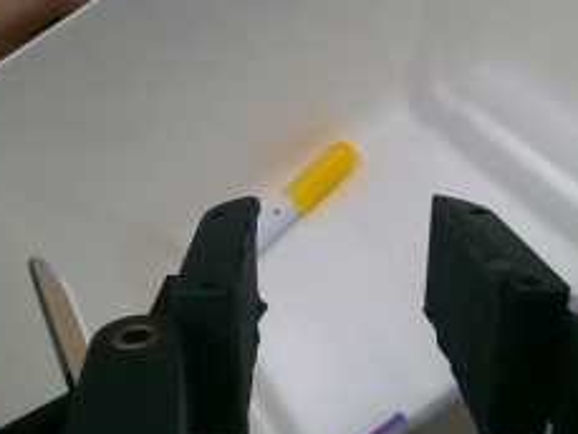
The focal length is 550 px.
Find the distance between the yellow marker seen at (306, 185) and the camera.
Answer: 29.2 cm
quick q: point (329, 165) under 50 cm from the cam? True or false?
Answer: true
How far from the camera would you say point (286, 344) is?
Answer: 26.6 cm
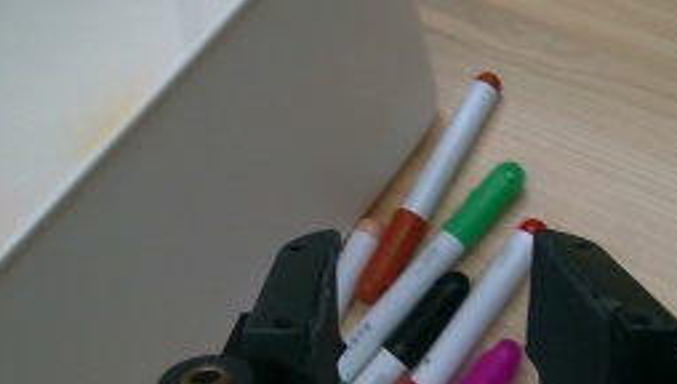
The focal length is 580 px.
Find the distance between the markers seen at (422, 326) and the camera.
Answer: 24.1 cm
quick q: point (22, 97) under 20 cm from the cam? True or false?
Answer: false
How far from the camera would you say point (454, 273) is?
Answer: 24.9 cm
